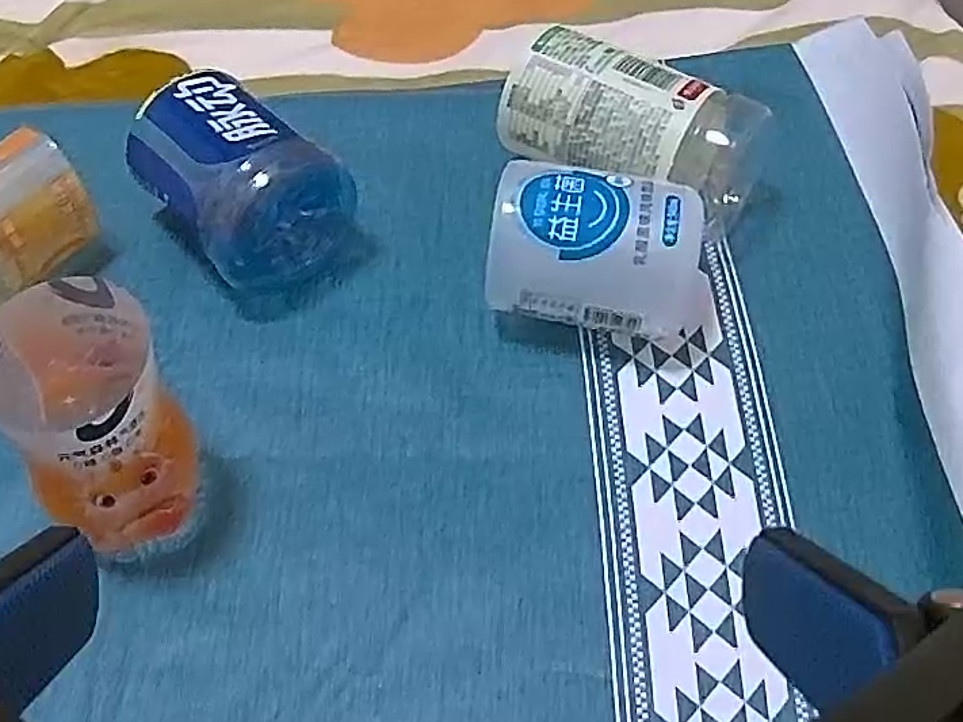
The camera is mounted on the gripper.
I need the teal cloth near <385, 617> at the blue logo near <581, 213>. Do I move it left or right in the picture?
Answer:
right
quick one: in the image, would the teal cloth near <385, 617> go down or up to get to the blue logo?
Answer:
up
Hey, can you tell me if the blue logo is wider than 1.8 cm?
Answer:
yes
